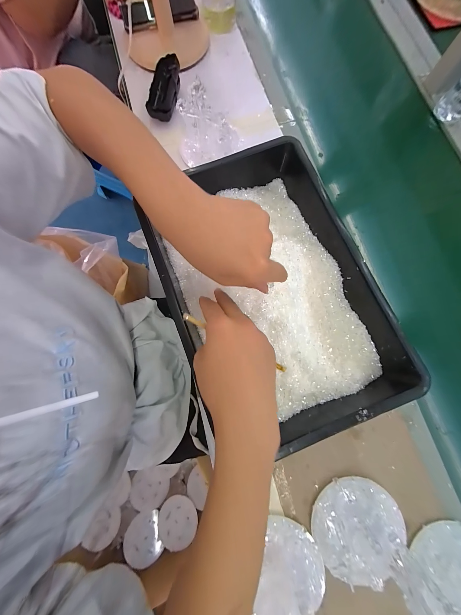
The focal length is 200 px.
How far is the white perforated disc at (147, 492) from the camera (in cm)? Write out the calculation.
Endpoints: (150, 468), (150, 510)
Real size ≈ 14.5 cm
Size in the image = 510 - 468 = 42 px
Distance from the camera = focal length · real size / size in the image = 200 · 14.5 / 42 = 69.0 cm
